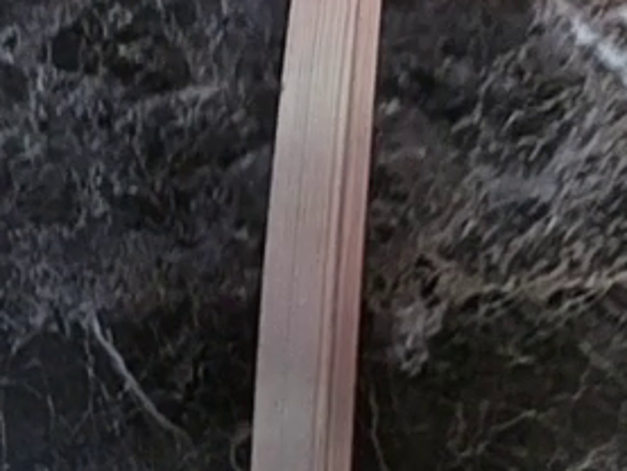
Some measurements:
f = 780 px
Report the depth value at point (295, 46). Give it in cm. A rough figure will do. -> 16 centimetres
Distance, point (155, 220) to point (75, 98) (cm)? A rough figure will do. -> 4 centimetres
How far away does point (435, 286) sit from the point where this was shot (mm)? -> 174 millimetres
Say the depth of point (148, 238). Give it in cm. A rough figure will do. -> 18 centimetres
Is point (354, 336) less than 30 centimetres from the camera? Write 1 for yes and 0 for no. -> 1
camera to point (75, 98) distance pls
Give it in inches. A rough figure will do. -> 7 inches
